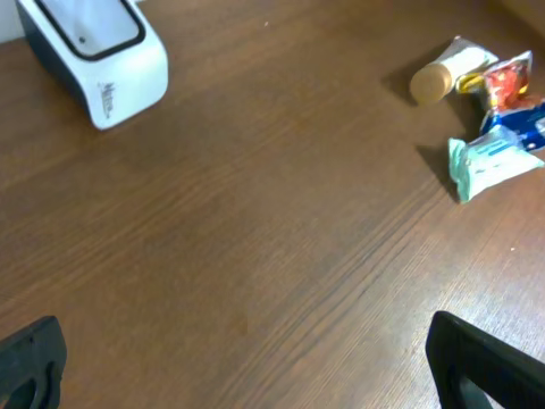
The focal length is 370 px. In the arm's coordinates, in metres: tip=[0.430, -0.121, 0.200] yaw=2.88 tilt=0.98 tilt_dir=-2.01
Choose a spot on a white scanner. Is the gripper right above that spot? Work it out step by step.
White scanner: at (92, 39)
Going straight down, the gripper lands at: (175, 380)
Error right in the image ≈ -0.101 m
Error up in the image ≈ 0.254 m
Image right, in the arm's axes = (cos(yaw), sin(yaw)) = (cos(2.88), sin(2.88)) = (-0.966, 0.259)
Image up, in the arm's axes = (-sin(yaw), cos(yaw)) = (-0.259, -0.966)
Move = error right × image right + error up × image up = -0.101 × (-0.966, 0.259) + 0.254 × (-0.259, -0.966) = (0.032, -0.272) m
New position = tip + move = (0.430, -0.121) + (0.032, -0.272) = (0.462, -0.393) m
Distance to move = √(0.032² + (-0.272)²) = 0.274 m
Lined up (within 0.02 m)? 0.274 ≥ 0.02, so no
